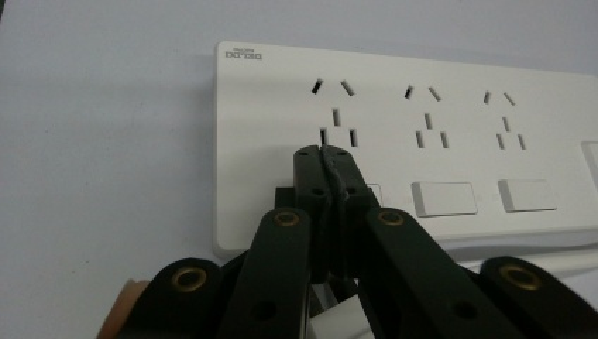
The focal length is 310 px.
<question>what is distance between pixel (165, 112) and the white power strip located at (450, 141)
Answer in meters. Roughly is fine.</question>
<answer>0.13</answer>
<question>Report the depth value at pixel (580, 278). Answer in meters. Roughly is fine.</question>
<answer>0.16</answer>
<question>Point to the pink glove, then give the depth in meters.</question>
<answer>Pink glove not visible.</answer>
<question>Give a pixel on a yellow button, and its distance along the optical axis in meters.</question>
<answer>Not in the image.</answer>
